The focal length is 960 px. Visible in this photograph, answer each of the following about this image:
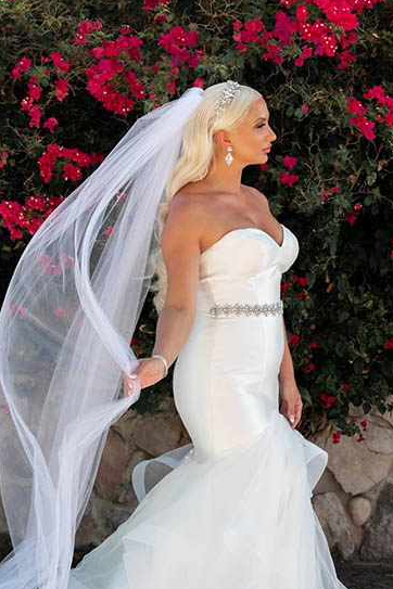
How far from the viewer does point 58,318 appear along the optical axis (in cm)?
310

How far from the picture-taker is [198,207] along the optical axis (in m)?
3.07

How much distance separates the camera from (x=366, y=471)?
4.58 meters

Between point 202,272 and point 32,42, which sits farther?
point 32,42

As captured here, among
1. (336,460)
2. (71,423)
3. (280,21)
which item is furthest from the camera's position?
(336,460)

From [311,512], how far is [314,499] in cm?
159

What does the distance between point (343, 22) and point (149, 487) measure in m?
1.92

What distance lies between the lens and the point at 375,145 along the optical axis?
411cm

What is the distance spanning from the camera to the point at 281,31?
3.89m

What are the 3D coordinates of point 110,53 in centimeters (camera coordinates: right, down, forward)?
(-34, -96, 389)

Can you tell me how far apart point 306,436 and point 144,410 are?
81cm

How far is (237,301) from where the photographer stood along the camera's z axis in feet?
10.2

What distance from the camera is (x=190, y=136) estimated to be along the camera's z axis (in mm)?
3181

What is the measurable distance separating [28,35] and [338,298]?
1.76 m

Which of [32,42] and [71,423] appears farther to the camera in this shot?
[32,42]

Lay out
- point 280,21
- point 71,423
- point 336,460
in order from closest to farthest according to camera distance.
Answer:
point 71,423
point 280,21
point 336,460

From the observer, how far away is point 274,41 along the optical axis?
393 centimetres

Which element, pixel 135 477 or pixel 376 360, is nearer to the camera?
pixel 135 477

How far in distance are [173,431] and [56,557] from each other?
1602 millimetres

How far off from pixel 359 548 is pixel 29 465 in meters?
2.13

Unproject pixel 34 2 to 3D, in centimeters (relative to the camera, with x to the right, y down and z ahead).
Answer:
(-68, -123, 414)

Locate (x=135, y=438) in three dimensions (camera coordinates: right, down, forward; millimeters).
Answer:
(-289, 681, 4523)

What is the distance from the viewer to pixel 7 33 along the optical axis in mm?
4208
